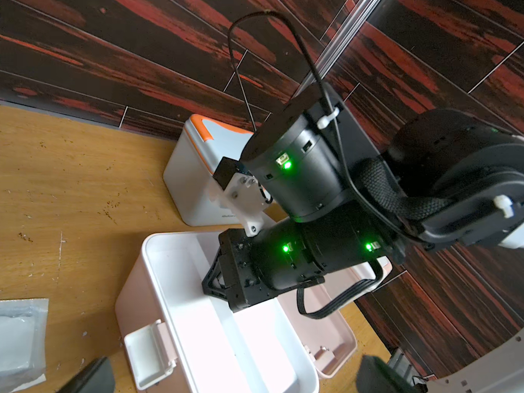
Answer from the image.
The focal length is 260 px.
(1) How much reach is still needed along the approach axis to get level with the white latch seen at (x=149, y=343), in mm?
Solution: The along-axis distance from the fingertips to the white latch seen at (x=149, y=343) works out to 94 millimeters.
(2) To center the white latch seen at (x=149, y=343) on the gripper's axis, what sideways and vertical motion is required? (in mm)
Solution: Aligning the claw with the white latch seen at (x=149, y=343) in the end effector's frame takes 71 millimeters to the left and 99 millimeters down.
